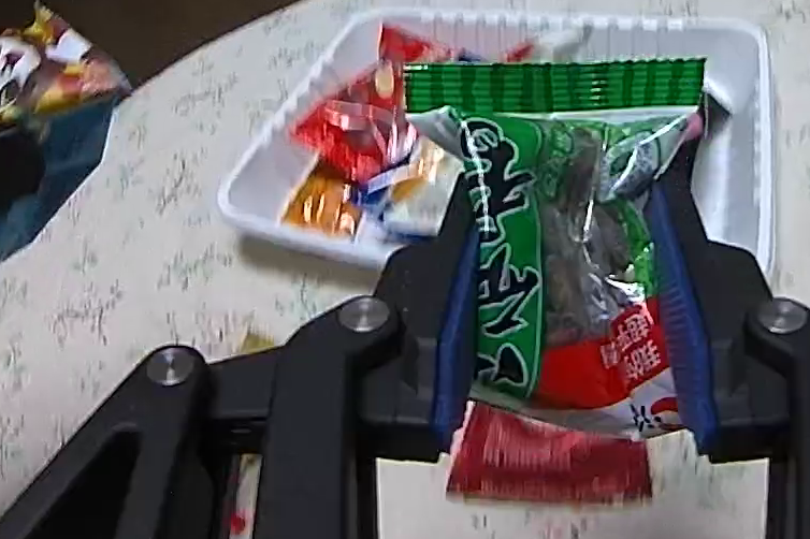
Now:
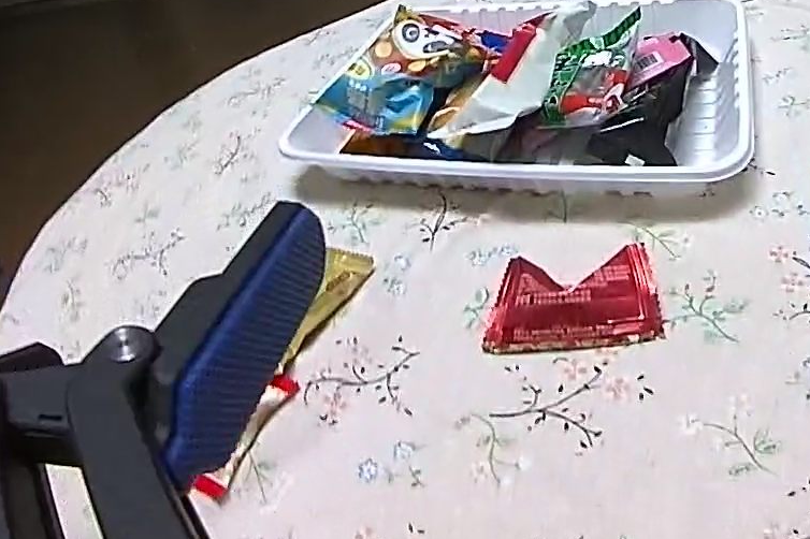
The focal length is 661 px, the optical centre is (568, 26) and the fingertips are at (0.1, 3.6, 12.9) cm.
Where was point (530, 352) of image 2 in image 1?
[500, 504]
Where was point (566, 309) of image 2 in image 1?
[541, 471]
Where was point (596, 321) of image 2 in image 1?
[575, 481]
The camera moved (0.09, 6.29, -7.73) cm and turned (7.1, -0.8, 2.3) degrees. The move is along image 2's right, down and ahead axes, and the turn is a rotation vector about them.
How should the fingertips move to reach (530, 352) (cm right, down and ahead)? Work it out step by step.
Same point in image 1: (500, 504)
Lens distortion: too large to triangulate
Estimated depth ~ 25.0 cm
Right of the camera ~ -1.6 cm
Down from the camera ~ 13.5 cm
From the fingertips = (right, down, depth) - fingertips = (-1.6, 13.5, 25.0) - (0.1, 3.6, 12.9) = (-1.7, 9.9, 12.1) cm
Between the fingers? no
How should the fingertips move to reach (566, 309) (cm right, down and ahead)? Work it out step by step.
Same point in image 1: (541, 471)
Lens distortion: too large to triangulate
Estimated depth ~ 24.8 cm
Right of the camera ~ -0.1 cm
Down from the camera ~ 11.4 cm
From the fingertips = (right, down, depth) - fingertips = (-0.1, 11.4, 24.8) - (0.1, 3.6, 12.9) = (-0.2, 7.8, 11.9) cm
Between the fingers? no
